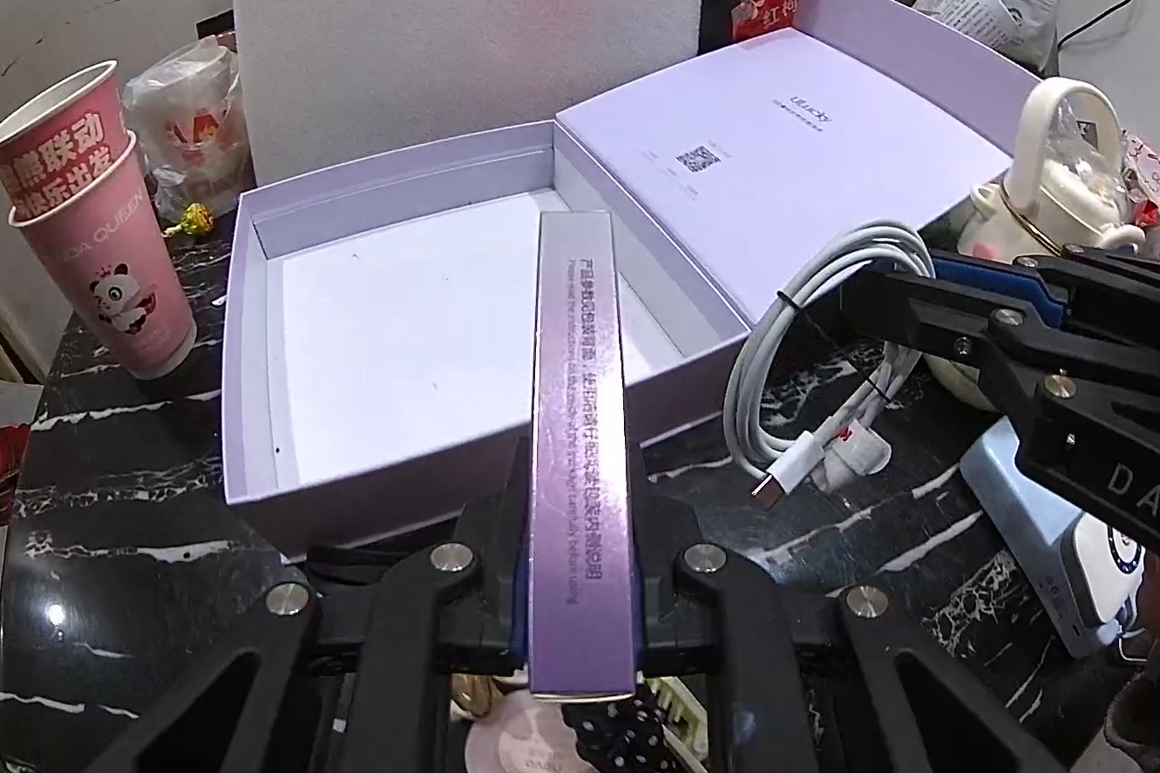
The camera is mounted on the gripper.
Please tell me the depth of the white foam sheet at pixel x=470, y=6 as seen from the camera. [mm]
approximately 309 millimetres
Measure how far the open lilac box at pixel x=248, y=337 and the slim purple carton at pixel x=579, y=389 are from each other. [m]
approximately 0.23 metres
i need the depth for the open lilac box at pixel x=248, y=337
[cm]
approximately 24 centimetres
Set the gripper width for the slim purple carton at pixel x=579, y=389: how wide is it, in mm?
approximately 14 millimetres
